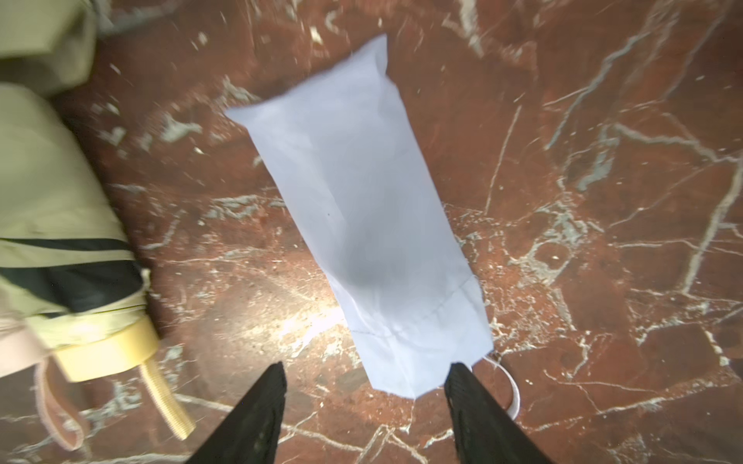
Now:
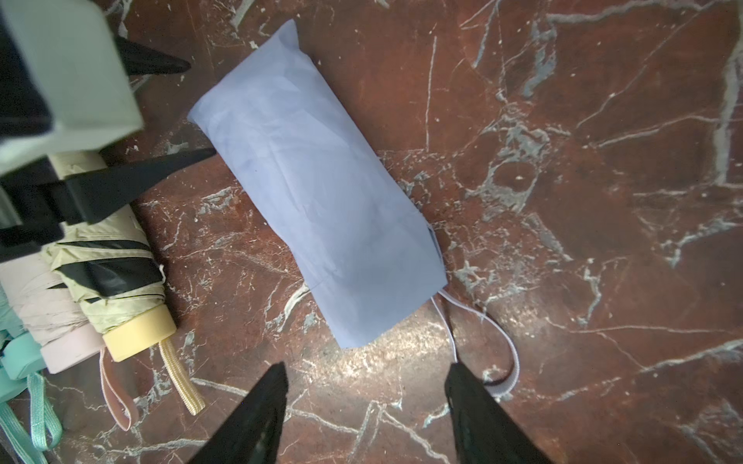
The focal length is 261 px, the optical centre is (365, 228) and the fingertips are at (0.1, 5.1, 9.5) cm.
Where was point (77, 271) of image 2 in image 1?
[33, 279]
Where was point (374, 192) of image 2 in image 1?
[445, 258]
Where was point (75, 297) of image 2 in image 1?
[23, 309]
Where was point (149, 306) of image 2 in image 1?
[131, 321]
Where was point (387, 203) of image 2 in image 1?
[452, 269]
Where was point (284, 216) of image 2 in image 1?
[348, 265]
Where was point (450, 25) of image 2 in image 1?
[535, 100]
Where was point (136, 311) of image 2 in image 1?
[114, 328]
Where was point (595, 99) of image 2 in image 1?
[628, 208]
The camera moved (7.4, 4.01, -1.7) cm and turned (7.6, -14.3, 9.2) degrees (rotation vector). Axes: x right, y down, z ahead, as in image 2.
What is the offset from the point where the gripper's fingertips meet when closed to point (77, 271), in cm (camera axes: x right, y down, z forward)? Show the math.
Match in image 1: (33, 279)
Lens distortion: small
Corrected for the turn = (33, 279) rotated by (-7.6, 14.3, -9.2) degrees = (167, 339)
Shift in x = 167 - 77 = 90 px
Pixels from centre = 167 - 365 = -198 px
Depth = (focal length * move right - pixels from centre * move ahead) / shift = (261 * 7.4 - (-198) * (-1.7)) / 90 = (1931.4 - 336.6) / 90 = 1594.8 / 90 = 17.7 cm
Right of the camera = (x - centre x) * depth / focal length = (77 - 365) * 17.7 / 261 = -19.5 cm
Down from the camera = (y - centre y) * depth / focal length = (271 - 228) * 17.7 / 261 = 2.9 cm
Offset = (right, down, depth) - fingertips = (-19.5, 2.9, 17.7) - (0.1, 5.1, 9.5) = (-19.6, -2.2, 8.2) cm
If I closed now, would that point be between the fingertips? no
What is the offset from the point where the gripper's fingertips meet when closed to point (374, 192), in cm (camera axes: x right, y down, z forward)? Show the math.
Match in image 1: (445, 258)
Lens distortion: small
Corrected for the turn = (445, 258) rotated by (-7.6, 14.3, -9.2) degrees = (534, 279)
Shift in x = 534 - 374 = 160 px
Pixels from centre = 534 - 365 = 169 px
Depth = (focal length * move right - pixels from centre * move ahead) / shift = (261 * 7.4 - 169 * (-1.7)) / 160 = (1931.4 - (-287.3)) / 160 = 2218.7 / 160 = 13.9 cm
Right of the camera = (x - centre x) * depth / focal length = (374 - 365) * 13.9 / 261 = 0.5 cm
Down from the camera = (y - centre y) * depth / focal length = (192 - 228) * 13.9 / 261 = -1.9 cm
Offset = (right, down, depth) - fingertips = (0.5, -1.9, 13.9) - (0.1, 5.1, 9.5) = (0.4, -7.0, 4.4) cm
If I closed now, would that point be between the fingertips? no
